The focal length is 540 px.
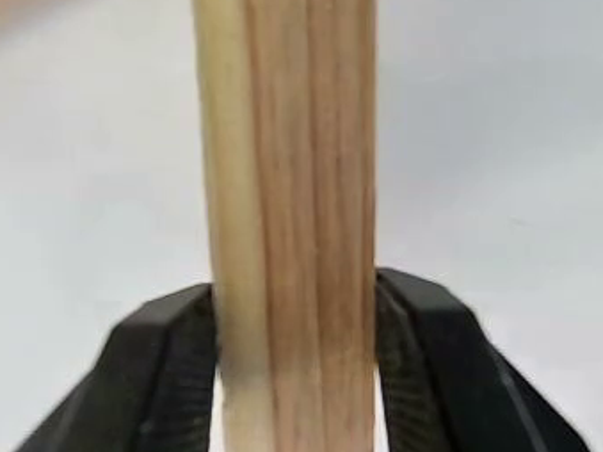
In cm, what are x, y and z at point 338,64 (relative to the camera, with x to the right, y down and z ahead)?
(0.5, -2.4, 8.3)

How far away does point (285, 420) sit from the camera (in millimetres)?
94

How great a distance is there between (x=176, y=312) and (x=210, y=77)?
3.7 cm

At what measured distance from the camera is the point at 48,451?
0.058 m

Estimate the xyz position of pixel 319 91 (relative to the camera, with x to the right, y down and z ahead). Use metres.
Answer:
(0.003, -0.020, 0.084)

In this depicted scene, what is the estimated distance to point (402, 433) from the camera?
2.87 inches

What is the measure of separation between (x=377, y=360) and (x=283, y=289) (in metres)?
0.021

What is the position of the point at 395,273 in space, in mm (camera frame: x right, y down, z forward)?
(16, 8, 90)

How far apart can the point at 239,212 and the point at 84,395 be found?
0.123 ft

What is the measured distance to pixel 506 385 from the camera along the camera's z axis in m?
0.064

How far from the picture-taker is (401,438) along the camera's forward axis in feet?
0.243

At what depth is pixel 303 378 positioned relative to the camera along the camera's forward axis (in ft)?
0.302

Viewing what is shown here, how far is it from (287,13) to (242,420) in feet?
0.221

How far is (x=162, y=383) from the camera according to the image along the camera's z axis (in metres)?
0.064

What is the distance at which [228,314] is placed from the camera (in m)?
0.089

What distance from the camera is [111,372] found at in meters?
0.064
